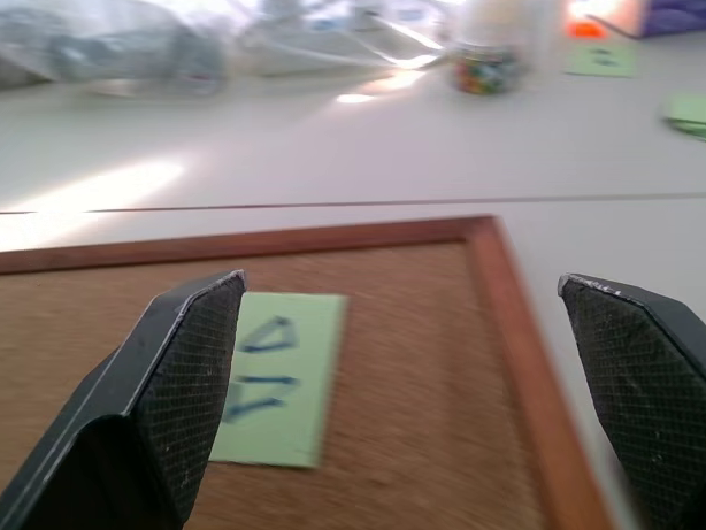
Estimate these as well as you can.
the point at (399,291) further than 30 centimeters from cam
No
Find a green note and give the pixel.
(276,377)
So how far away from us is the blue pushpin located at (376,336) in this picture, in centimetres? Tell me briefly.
The camera can't see the blue pushpin from here.
